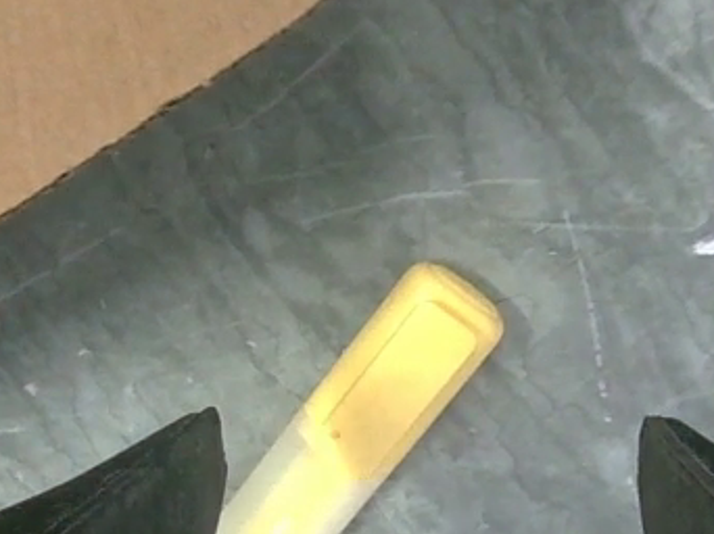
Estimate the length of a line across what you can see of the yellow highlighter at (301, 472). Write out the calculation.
True span ≈ 2.2 cm
Edges: (272, 448), (353, 514)
Span in the image = √((353 − 272)² + (514 − 448)²) = 104 px
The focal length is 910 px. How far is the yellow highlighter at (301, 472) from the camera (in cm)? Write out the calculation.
Depth = focal length × true span ÷ span in the image = 910 × 2.2 ÷ 104 = 19.3 cm
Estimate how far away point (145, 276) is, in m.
0.193
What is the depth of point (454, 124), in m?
0.183
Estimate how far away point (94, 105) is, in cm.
11.2
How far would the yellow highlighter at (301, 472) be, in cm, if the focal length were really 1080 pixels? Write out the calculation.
Depth = focal length × true span ÷ span in the image = 1080 × 2.2 ÷ 104 = 22.8 cm
